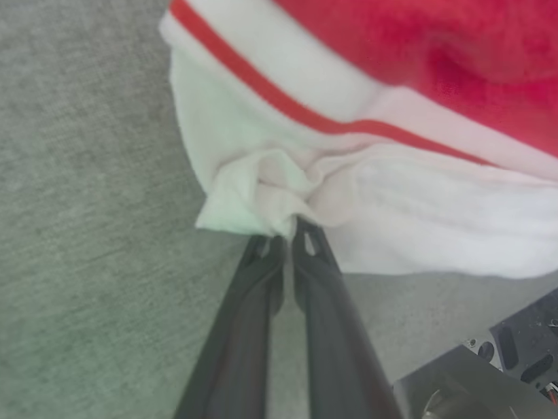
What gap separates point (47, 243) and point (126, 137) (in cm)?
3.2

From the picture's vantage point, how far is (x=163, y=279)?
0.306ft

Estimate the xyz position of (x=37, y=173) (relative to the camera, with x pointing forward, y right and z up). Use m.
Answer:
(0.079, -0.056, 0.008)

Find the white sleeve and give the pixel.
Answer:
[414,218]

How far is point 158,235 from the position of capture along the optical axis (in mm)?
90

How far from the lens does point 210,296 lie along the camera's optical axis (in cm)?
9.8

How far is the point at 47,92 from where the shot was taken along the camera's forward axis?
7.5 cm

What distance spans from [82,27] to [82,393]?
0.095 metres

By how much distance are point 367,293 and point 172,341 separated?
64 millimetres

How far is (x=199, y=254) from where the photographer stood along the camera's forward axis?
9.4cm

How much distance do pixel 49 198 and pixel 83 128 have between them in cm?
1.9

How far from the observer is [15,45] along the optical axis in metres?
0.071

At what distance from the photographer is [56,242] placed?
84 mm

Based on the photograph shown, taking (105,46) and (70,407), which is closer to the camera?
(105,46)

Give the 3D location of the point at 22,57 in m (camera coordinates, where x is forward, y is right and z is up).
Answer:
(0.072, -0.056, 0.033)

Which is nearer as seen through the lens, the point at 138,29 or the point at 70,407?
the point at 138,29

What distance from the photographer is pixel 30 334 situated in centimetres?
8.9
